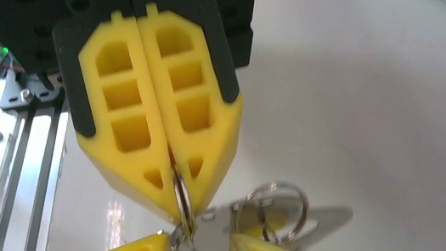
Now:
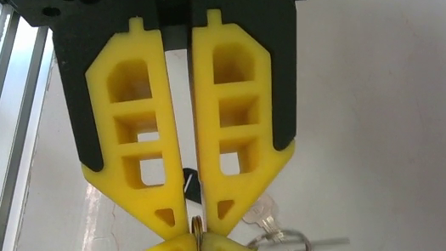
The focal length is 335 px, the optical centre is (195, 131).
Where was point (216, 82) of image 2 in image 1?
moved
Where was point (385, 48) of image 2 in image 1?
[358, 91]
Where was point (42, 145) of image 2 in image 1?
[56, 228]
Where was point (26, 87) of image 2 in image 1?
[40, 178]
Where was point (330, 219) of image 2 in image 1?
out of view
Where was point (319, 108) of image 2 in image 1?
[312, 152]
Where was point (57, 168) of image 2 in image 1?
[72, 248]
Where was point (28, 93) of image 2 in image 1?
[42, 183]
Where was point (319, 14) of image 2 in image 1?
[294, 75]
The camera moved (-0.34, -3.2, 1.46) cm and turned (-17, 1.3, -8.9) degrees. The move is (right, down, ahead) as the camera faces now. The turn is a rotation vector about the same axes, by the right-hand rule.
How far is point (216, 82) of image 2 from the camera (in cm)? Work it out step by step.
Match in image 1: it moved, so can't triangulate
Depth ≈ 9.7 cm
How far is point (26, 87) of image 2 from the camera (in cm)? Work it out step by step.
Match in image 1: (40, 178)
Lens distortion: small
With the camera's turn undone = (40, 178) rotated by (17, -1.3, 8.9) degrees = (31, 52)
Disparity in y = 52 − 87 = -35 px
Pixels from centre = 52 − 131 = -79 px
Depth = (focal length × move down − pixels from centre × move ahead) / disparity = (335 × (-3.2) − (-79) × 1.46) / (-35) = (-1072 − (-115.34)) / (-35) = -956.66 / (-35) = 27.3 cm
